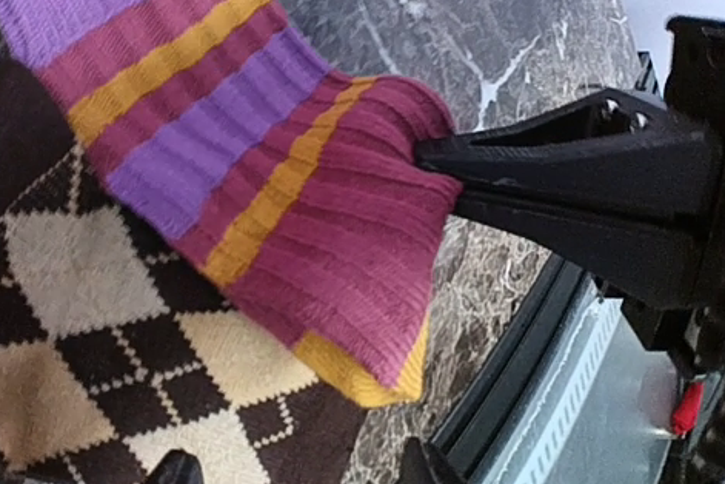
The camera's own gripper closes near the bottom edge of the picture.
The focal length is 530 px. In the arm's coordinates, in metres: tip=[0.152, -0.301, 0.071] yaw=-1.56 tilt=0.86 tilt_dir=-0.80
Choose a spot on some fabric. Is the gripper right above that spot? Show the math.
Fabric: at (267, 161)
Spot straight below the gripper: (163, 403)
Offset right in the image ~ 0.024 m
Offset up in the image ~ 0.067 m
Image right, in the arm's axes = (cos(yaw), sin(yaw)) = (cos(-1.56), sin(-1.56)) = (0.011, -1.000)
Image up, in the arm's axes = (-sin(yaw), cos(yaw)) = (1.000, 0.011)
Move = offset right * image right + offset up * image up = 0.024 * (0.011, -1.000) + 0.067 * (1.000, 0.011) = (0.067, -0.023) m
Goal = tip + move = (0.152, -0.301) + (0.067, -0.023) = (0.219, -0.324) m
Distance to move = sqrt(0.067**2 + (-0.023)**2) = 0.071 m
Lined up (within 0.02 m)? 0.071 >= 0.02, so no
